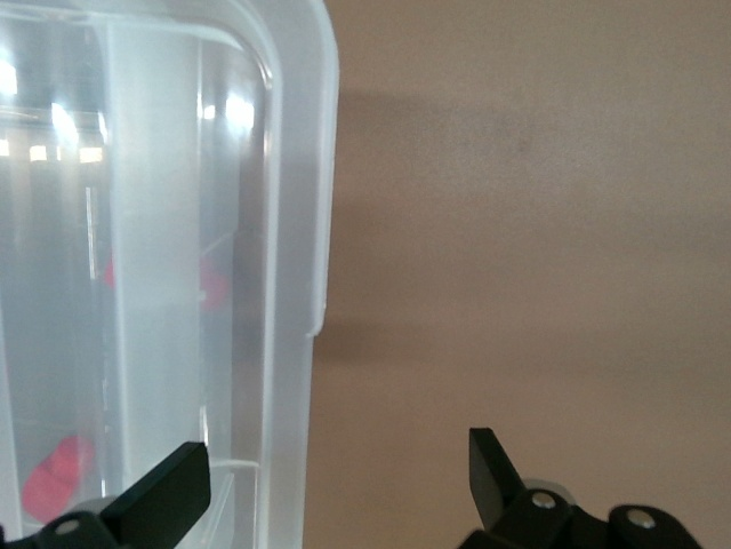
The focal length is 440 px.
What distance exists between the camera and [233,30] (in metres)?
0.264

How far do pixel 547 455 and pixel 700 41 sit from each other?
297 mm

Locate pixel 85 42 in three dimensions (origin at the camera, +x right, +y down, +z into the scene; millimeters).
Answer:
(-174, -143, 268)

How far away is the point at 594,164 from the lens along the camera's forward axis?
0.288 m

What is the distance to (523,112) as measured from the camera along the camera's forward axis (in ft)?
0.923

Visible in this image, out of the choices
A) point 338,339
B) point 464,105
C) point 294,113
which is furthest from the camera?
point 338,339

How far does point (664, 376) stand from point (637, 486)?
9.2cm

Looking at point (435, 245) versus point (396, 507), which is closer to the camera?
point (435, 245)

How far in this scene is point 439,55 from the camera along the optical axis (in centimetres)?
27.4

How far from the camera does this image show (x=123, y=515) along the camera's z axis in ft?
0.333

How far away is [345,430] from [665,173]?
0.932ft

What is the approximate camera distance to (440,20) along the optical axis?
0.270 meters

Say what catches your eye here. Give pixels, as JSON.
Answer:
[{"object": "clear box", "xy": [299, 229]}]

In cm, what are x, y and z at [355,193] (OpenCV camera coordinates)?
(-0.8, -5.4, 29.3)

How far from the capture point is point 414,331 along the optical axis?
313 mm

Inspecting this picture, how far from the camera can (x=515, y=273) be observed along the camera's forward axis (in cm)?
30.4

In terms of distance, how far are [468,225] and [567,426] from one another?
0.170 metres

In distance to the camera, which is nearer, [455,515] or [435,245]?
[435,245]
